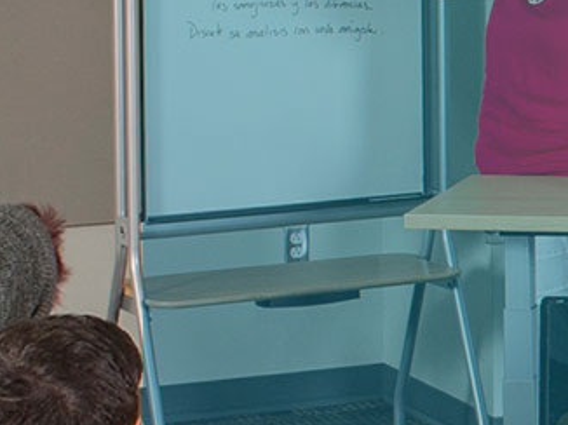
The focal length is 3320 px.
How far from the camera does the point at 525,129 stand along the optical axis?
12.4ft

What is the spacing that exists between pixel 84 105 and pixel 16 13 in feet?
1.25

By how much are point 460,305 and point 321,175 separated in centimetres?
99

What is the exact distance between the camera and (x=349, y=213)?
14.1ft

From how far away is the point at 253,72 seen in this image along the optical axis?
443 centimetres

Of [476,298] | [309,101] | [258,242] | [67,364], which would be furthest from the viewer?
[258,242]

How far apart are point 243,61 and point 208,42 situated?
35cm

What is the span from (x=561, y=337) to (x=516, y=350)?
10 centimetres

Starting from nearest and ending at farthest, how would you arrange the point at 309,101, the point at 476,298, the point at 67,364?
1. the point at 67,364
2. the point at 476,298
3. the point at 309,101

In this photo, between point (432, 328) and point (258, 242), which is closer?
point (432, 328)

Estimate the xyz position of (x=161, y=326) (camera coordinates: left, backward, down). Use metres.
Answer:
(0.21, -5.67, 0.20)

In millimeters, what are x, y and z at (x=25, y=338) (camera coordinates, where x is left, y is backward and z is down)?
(241, -3094, 118)

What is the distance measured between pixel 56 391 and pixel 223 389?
1.57 m

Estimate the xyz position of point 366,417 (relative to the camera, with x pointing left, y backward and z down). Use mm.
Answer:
(-109, -4378, 270)

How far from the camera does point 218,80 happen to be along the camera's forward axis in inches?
191

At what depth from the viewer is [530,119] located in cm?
378

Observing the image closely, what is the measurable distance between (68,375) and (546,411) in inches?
44.7

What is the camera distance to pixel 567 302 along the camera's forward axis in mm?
3832

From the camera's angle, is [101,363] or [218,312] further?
[218,312]

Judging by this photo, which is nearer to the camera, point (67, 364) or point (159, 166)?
point (67, 364)

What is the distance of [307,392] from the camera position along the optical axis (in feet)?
14.4

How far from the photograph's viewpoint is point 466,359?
4049mm

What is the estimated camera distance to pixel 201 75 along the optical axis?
5190 millimetres
